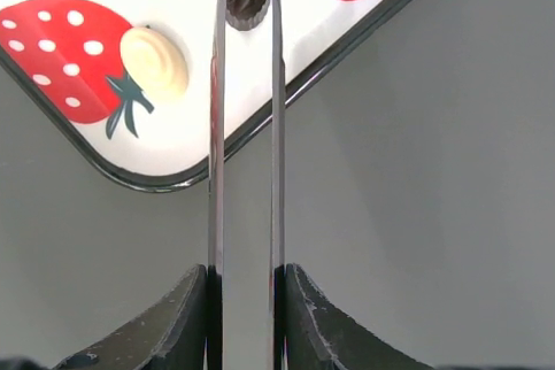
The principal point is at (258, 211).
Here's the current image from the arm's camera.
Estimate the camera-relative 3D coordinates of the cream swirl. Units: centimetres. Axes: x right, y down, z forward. [-5.2, -7.5, 22.1]
